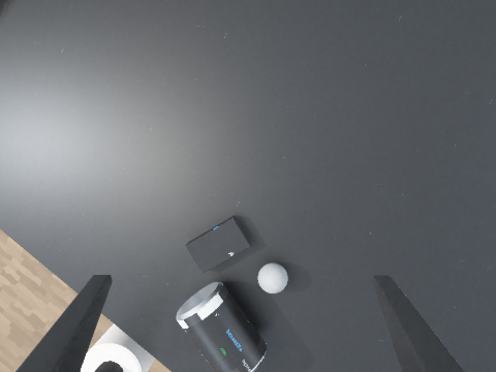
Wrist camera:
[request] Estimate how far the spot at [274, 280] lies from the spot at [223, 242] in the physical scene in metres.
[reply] 0.083 m
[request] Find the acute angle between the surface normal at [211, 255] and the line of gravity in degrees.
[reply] 0°
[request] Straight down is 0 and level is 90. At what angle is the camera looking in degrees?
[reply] 6°
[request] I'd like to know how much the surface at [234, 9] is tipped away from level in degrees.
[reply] 0°
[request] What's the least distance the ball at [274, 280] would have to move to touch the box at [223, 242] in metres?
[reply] 0.032 m
